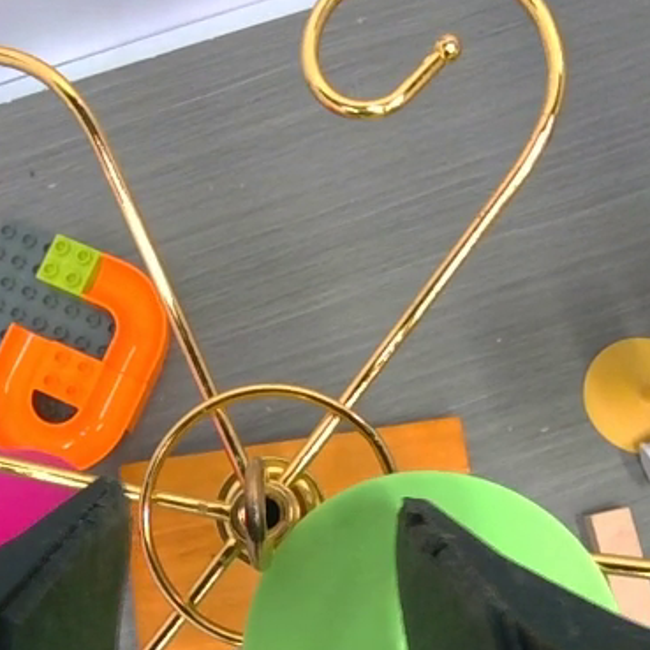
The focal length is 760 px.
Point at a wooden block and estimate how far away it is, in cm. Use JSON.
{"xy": [428, 448], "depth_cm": 46.4}
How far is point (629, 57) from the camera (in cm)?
52.0
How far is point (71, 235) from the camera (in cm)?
51.8
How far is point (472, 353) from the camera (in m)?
0.49
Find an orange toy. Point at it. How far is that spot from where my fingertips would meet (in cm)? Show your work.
Where the fingertips would meet: at (260, 509), depth ≈ 14.9 cm
Orange toy: at (103, 386), depth ≈ 47.3 cm
Forward = object depth − fingertip depth = 47.3 − 14.9 = 32.4 cm
Right of the fingertips ≈ -10.4 cm
Down from the fingertips ≈ -3.6 cm
Straight-line distance = √(forward² + right² + down²) = √(32.4² + (-10.4)² + (-3.6)²) = 34.2 cm
